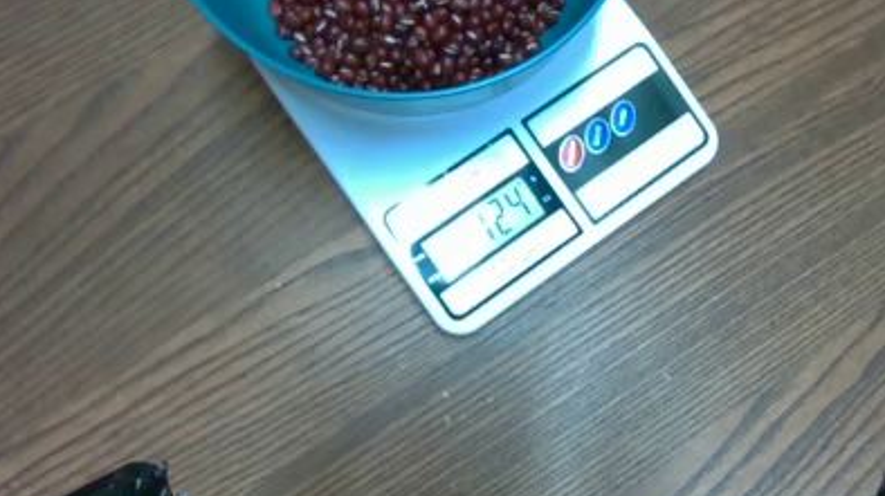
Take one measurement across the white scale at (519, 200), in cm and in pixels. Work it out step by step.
True size ≈ 15.1 cm
Edges: (355, 206), (634, 13)
Size in pixels = √((634 − 355)² + (206 − 13)²) = 339 px
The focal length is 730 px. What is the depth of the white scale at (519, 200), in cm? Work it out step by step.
Depth = focal length × true size / size in pixels = 730 × 15.1 / 339 = 32.5 cm
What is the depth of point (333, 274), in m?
0.323
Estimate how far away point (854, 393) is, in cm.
33.1
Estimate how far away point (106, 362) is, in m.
0.309
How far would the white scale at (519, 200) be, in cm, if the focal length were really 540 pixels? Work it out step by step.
Depth = focal length × true size / size in pixels = 540 × 15.1 / 339 = 24.1 cm
